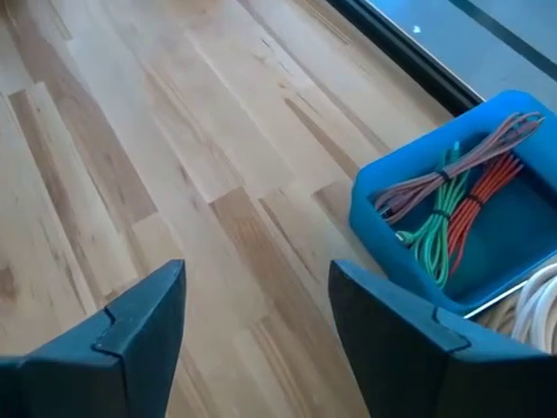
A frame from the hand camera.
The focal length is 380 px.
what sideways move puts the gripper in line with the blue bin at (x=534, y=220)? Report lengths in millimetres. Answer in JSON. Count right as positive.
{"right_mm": 269}
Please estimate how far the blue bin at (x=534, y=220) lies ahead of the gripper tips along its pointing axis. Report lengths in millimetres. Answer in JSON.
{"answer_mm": 220}
